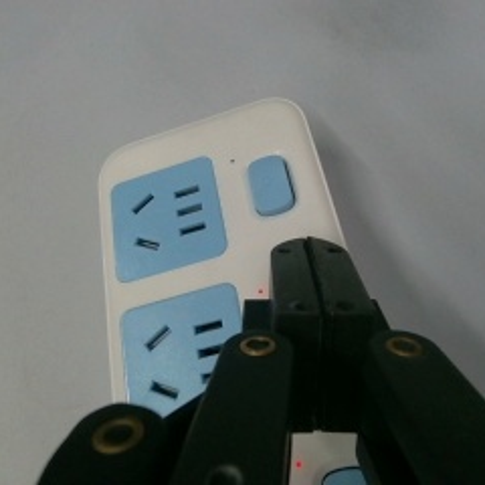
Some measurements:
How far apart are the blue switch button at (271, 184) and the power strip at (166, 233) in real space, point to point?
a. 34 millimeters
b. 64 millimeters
a
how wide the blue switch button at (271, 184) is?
11 millimeters.
